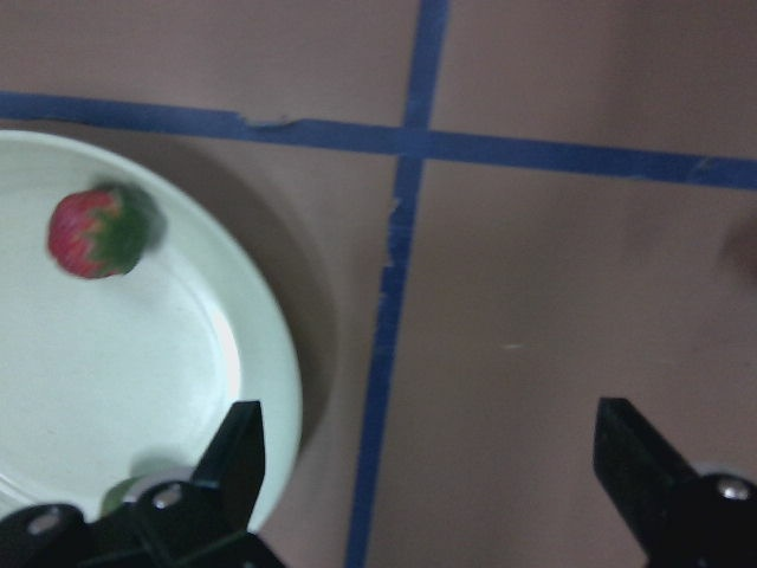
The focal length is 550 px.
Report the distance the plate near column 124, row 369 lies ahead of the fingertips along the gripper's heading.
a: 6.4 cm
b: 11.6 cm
a
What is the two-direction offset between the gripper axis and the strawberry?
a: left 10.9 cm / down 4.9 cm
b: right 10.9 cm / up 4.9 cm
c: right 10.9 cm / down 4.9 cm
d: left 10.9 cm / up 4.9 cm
d
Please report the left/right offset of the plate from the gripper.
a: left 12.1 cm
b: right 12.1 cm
a
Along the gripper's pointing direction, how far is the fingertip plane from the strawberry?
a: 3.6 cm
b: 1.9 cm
a
